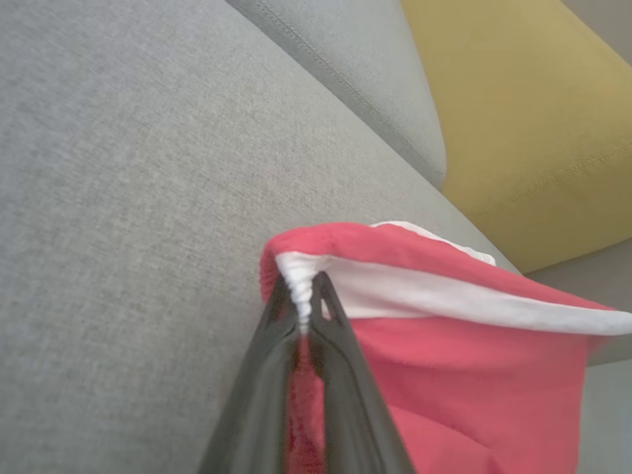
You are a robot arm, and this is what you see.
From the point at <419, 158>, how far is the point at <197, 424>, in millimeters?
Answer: 562
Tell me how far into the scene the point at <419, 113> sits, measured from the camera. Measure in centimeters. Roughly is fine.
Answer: 59
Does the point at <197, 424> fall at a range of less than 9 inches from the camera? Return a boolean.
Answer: True
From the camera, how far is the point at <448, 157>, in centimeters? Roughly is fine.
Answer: 72
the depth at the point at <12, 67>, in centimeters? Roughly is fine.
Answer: 11
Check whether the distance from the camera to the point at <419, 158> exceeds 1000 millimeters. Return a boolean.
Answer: False
